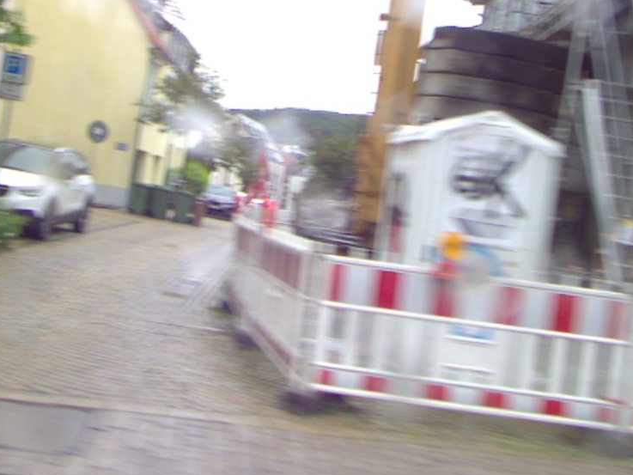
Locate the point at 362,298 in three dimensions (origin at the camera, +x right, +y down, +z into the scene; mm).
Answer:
(298, 395, 5813)

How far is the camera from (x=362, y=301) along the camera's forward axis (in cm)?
580

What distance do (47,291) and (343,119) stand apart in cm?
3438

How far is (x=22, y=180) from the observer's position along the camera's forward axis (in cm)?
1366

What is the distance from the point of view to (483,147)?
22.4 feet

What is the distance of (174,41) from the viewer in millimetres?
35095

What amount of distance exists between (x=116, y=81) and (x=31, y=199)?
17.0 meters

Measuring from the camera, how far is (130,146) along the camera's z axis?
29.8m

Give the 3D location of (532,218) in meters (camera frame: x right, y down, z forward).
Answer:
(1.64, -0.15, 6.70)

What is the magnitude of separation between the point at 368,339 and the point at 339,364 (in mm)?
422

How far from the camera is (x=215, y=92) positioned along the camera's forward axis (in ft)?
93.3

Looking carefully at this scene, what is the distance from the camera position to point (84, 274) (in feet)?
36.8

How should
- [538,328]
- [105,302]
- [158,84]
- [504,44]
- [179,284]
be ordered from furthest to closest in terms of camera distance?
[158,84] > [179,284] > [504,44] > [105,302] > [538,328]

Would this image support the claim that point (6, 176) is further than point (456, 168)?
Yes

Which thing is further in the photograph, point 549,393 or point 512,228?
point 549,393

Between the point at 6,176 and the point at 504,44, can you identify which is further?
the point at 6,176

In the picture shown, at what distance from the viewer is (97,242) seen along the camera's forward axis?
1577 centimetres

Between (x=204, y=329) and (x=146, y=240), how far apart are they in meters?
10.1

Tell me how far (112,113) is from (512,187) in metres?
24.9

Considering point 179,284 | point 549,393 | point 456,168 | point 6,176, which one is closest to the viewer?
point 456,168

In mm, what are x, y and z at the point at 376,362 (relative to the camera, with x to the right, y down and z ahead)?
(512, 1057, 7614)

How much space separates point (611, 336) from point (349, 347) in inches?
124

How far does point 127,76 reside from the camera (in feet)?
97.3
